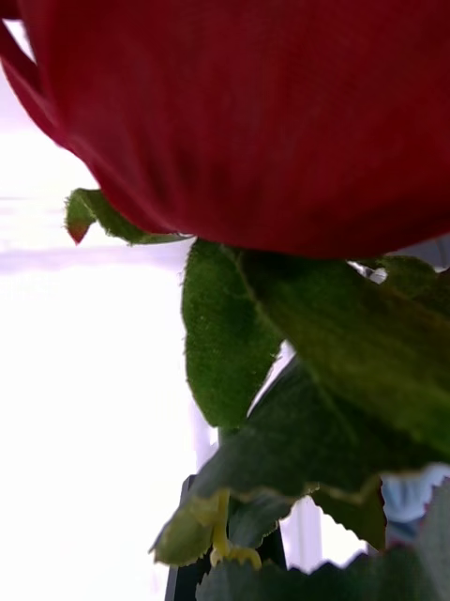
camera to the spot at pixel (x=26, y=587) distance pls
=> About 244 mm
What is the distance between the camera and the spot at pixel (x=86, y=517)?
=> About 259 mm
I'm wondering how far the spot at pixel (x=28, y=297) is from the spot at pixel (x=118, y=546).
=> About 193 mm
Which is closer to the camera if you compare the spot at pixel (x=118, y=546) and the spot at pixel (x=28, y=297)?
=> The spot at pixel (x=28, y=297)
